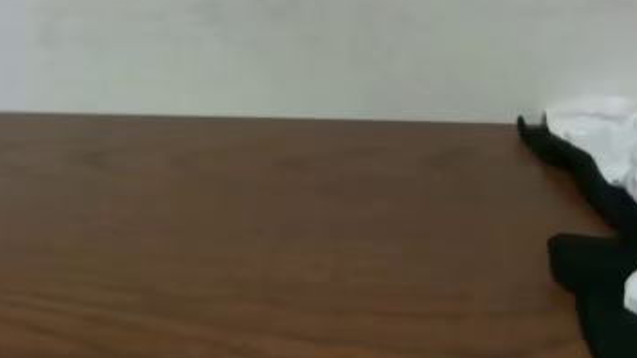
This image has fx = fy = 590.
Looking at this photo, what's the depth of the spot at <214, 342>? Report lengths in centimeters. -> 35.0 cm or so.
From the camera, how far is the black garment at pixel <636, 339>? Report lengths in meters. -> It's roughly 0.317 m from the lens.
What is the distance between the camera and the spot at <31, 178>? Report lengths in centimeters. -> That's 55.3 cm.
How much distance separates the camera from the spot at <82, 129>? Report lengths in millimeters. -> The spot at <82, 129> sits about 645 mm away.
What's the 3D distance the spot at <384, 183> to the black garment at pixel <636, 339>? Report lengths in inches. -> 9.5 in
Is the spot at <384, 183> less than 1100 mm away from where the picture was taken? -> Yes.
